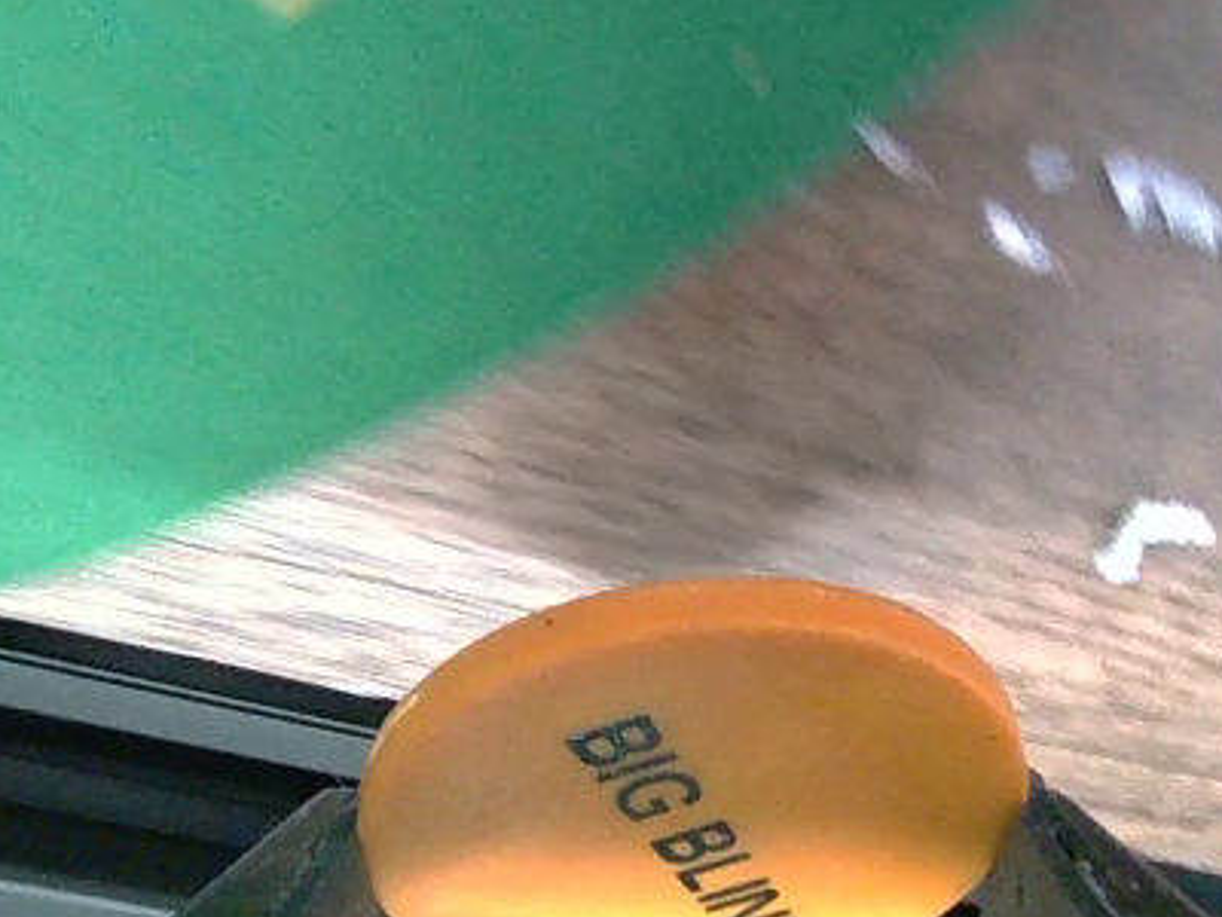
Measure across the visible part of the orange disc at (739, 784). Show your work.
True size: about 4.9 cm
Endpoints: (363, 826), (1022, 753)
Size in pixels = sqrt((1022 - 363)^2 + (826 - 753)^2) = 663 px
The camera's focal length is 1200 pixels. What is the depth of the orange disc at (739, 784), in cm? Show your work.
Depth = focal length * true size / size in pixels = 1200 * 4.9 / 663 = 8.9 cm
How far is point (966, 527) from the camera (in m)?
0.12
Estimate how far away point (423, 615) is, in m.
0.13
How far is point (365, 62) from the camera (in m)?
0.09
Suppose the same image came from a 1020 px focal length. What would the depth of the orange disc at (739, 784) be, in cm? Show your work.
Depth = focal length * true size / size in pixels = 1020 * 4.9 / 663 = 7.5 cm
